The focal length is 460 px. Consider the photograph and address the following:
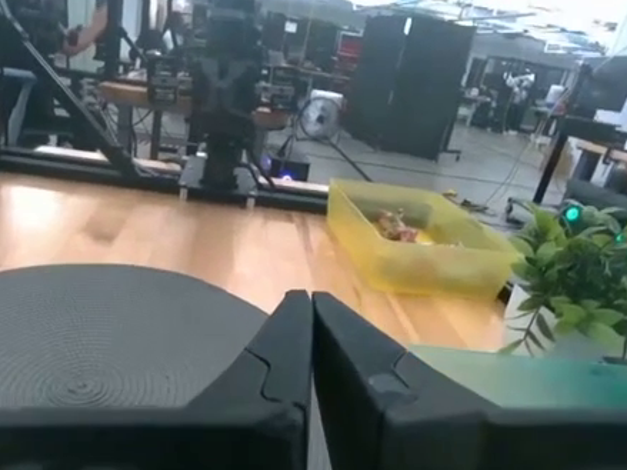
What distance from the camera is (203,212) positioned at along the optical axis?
0.674 meters

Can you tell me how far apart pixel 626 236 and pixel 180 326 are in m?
0.389

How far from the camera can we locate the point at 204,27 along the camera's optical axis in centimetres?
54.7

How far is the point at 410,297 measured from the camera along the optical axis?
549mm

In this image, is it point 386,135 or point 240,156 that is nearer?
point 240,156

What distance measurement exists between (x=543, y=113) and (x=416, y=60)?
1.322 metres

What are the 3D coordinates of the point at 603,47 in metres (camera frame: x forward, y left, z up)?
(4.375, -2.566, 1.665)

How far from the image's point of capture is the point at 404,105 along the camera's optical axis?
4.934 m

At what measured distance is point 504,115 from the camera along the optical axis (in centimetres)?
476.0

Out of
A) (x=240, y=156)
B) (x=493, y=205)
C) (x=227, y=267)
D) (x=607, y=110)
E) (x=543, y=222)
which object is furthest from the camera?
(x=493, y=205)

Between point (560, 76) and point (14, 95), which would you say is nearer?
point (14, 95)

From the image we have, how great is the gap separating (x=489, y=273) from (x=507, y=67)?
4.723 m

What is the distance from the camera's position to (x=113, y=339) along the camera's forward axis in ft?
1.181

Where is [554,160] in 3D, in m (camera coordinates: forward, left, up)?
(4.094, -2.016, 0.623)

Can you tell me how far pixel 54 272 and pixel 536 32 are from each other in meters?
5.072

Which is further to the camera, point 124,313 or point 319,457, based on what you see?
point 124,313

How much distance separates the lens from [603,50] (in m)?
4.387

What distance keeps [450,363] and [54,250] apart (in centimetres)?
40.8

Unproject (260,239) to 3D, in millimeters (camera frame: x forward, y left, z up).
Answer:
(619, 72, -6)

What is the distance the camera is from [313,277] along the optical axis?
0.546 meters

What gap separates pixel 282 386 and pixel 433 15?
5228mm

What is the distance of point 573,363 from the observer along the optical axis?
0.354 m

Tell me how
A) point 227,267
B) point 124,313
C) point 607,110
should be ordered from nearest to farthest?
point 124,313 < point 227,267 < point 607,110
